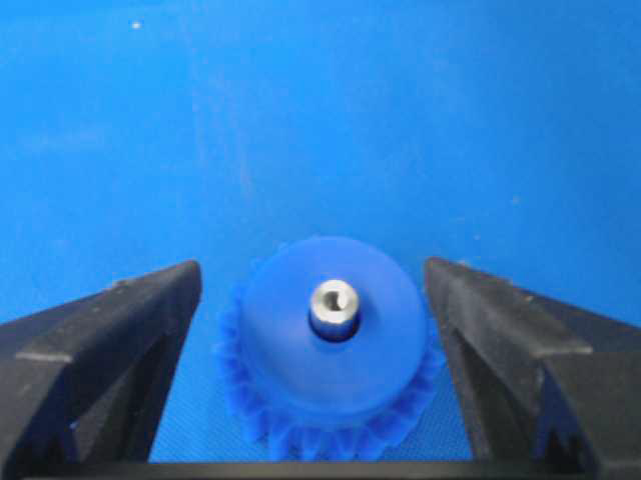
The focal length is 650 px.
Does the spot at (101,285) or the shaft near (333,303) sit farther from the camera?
spot at (101,285)
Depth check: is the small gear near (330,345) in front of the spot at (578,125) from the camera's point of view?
yes
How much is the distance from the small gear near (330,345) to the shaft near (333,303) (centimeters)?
1.2
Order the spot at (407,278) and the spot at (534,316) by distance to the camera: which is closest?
spot at (534,316)
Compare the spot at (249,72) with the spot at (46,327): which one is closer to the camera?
spot at (46,327)
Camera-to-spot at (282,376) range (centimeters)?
15.5
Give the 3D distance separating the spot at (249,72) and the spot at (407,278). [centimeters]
13.1
